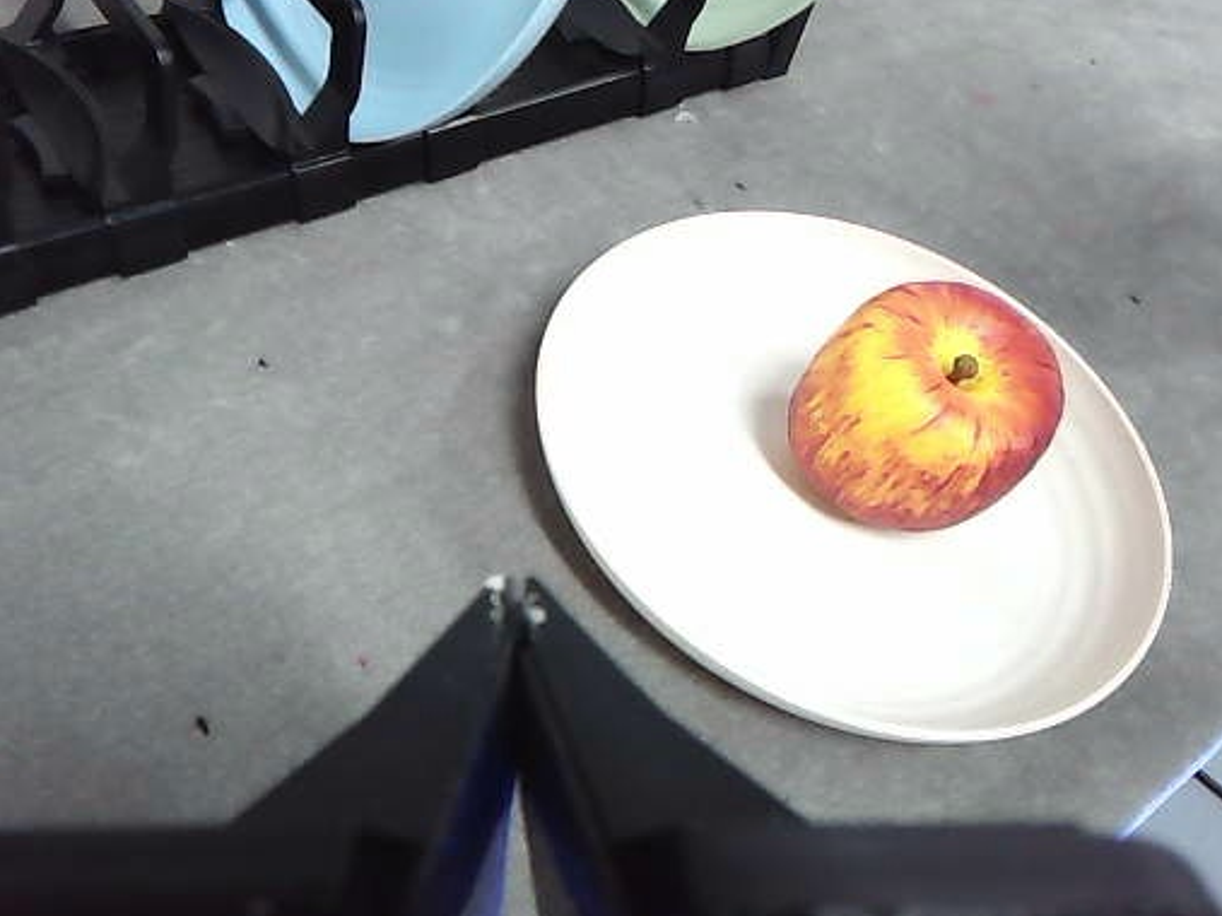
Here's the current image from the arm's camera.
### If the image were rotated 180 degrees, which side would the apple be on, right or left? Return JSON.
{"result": "left"}

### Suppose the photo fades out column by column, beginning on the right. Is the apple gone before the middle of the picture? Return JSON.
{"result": "yes"}

